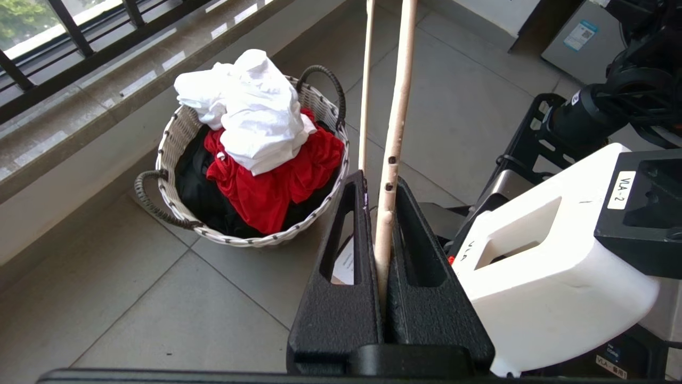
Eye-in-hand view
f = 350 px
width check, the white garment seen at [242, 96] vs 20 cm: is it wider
nope
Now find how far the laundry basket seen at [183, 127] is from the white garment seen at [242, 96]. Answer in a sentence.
The estimated distance from the laundry basket seen at [183, 127] to the white garment seen at [242, 96] is 20.5 cm.
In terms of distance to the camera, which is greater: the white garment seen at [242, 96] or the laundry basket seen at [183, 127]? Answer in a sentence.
In this photo, of the white garment seen at [242, 96] and the laundry basket seen at [183, 127], the more distant one is the laundry basket.
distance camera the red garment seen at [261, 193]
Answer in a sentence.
The camera is separated from the red garment seen at [261, 193] by 67.6 cm.
